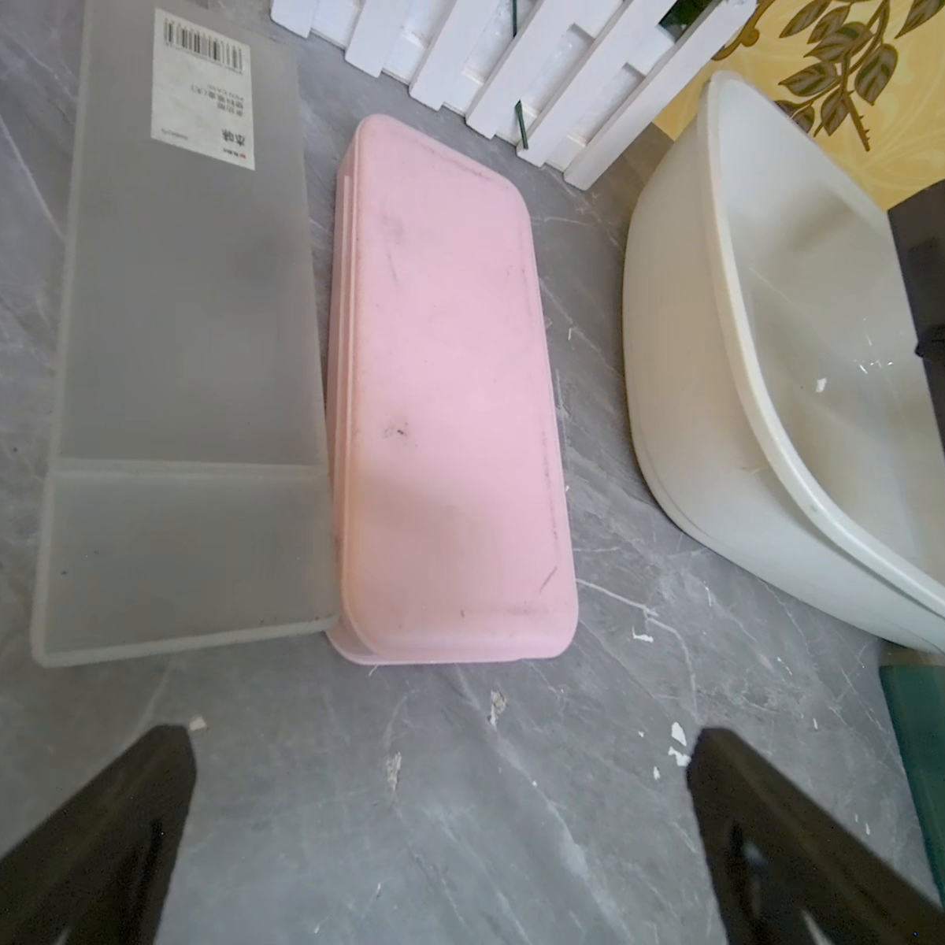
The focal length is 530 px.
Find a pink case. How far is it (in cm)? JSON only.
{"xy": [456, 559], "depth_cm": 16.8}
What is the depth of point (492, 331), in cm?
21.0
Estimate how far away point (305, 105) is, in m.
0.241
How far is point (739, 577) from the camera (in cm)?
28.7
